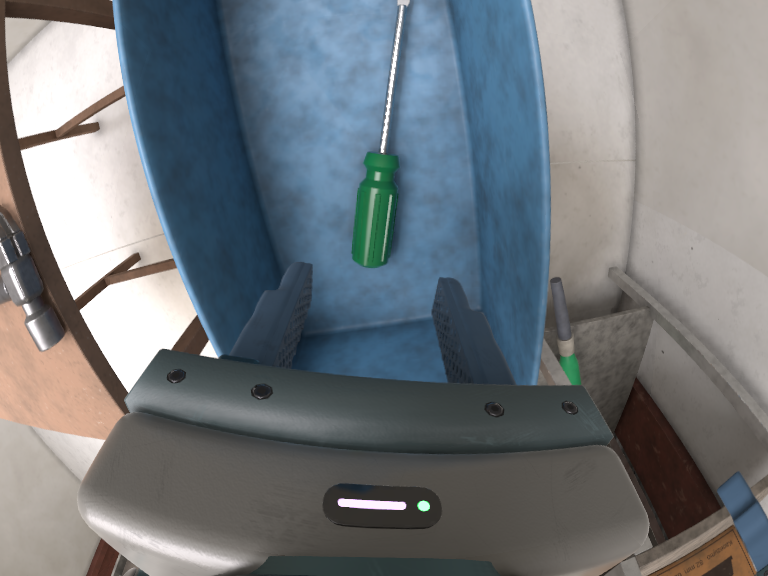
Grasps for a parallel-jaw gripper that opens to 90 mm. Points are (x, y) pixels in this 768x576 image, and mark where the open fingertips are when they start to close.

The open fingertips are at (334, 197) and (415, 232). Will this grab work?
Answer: Yes

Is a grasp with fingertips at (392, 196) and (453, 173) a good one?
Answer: No

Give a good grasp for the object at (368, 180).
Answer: [[344, 203], [407, 210]]

